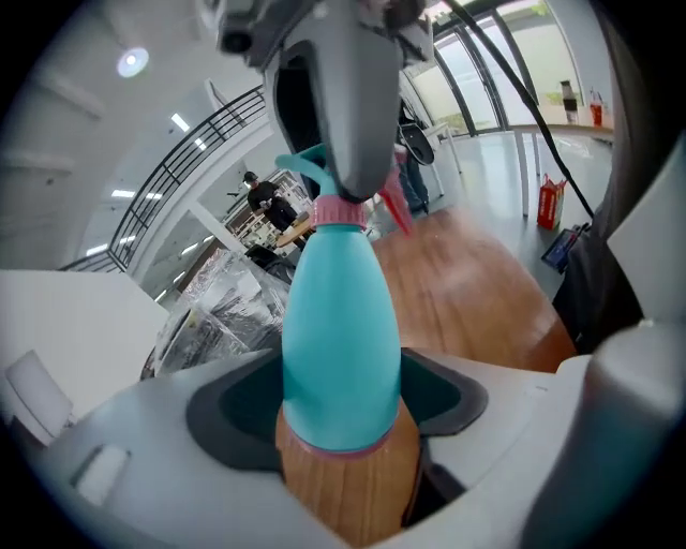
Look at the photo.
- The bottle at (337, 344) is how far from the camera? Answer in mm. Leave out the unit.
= 63
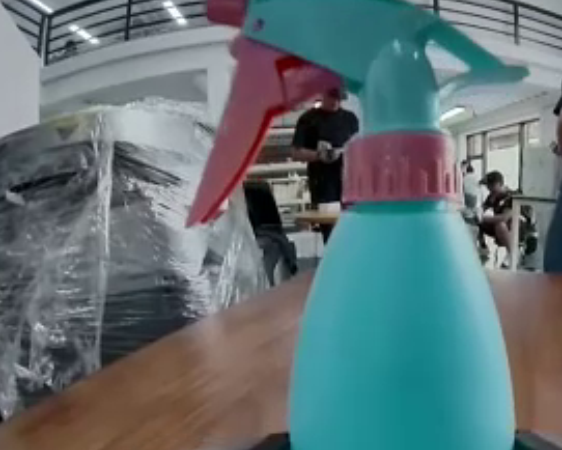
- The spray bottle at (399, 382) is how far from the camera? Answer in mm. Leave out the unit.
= 55
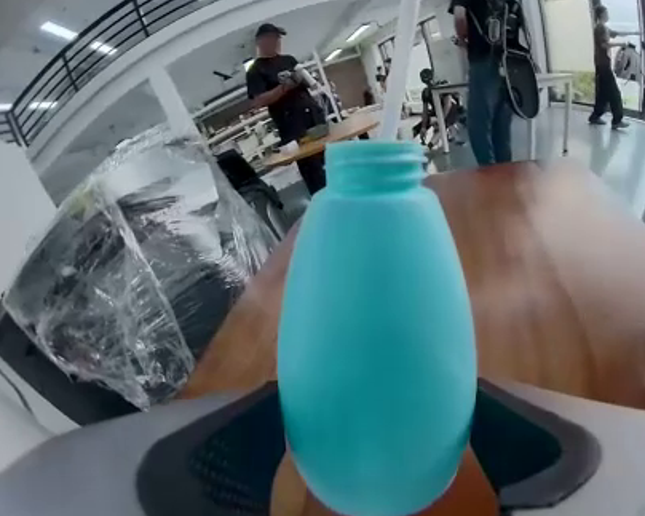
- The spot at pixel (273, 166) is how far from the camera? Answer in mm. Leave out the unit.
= 1443
